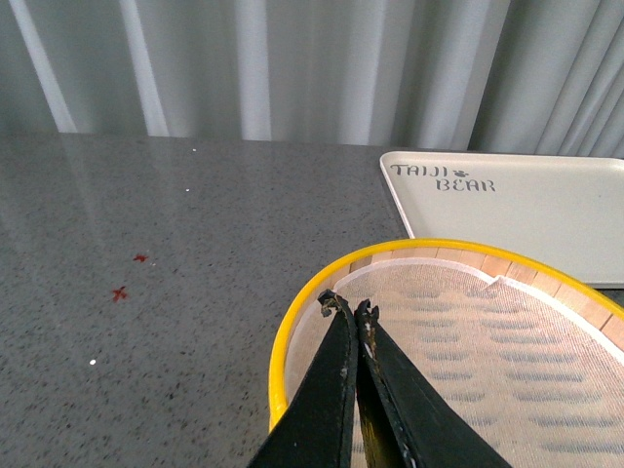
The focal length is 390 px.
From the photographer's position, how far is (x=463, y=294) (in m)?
0.289

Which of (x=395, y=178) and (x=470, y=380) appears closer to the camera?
(x=470, y=380)

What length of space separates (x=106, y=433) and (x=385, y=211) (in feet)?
1.105

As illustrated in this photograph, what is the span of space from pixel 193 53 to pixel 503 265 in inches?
19.38

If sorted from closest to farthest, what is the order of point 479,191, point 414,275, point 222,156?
1. point 414,275
2. point 479,191
3. point 222,156

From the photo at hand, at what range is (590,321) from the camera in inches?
9.82

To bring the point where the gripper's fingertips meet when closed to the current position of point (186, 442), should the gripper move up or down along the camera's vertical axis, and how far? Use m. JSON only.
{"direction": "down", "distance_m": 0.096}

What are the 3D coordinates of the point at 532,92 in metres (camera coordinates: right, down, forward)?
(0.316, -0.211, 0.550)

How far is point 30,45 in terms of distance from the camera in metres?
0.517

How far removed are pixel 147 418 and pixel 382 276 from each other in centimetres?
17.8

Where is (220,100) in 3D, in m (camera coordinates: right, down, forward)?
(-0.137, -0.210, 0.586)

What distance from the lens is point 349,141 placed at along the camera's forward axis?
0.604m

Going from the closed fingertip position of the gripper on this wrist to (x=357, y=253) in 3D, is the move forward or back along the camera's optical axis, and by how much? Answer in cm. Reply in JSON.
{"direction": "forward", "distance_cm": 16.4}

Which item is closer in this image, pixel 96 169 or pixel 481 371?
pixel 481 371

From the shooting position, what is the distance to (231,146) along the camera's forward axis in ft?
1.967

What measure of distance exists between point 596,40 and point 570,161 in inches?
6.55

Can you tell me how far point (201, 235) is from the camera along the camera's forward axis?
0.397m

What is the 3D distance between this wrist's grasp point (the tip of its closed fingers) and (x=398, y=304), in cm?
18.6

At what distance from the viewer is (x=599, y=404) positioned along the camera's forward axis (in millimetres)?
223

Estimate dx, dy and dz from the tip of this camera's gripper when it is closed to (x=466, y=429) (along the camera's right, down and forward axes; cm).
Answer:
(1.6, 0.9, -4.0)

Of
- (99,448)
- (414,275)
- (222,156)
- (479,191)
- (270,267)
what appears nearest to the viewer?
(99,448)

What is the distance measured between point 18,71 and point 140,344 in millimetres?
528

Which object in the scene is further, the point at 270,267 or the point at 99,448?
the point at 270,267

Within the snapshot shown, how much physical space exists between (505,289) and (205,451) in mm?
229

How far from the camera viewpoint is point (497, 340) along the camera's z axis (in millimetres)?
259

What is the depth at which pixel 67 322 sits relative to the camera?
29.5cm

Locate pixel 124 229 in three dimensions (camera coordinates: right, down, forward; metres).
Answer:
(-0.194, -0.011, 0.402)
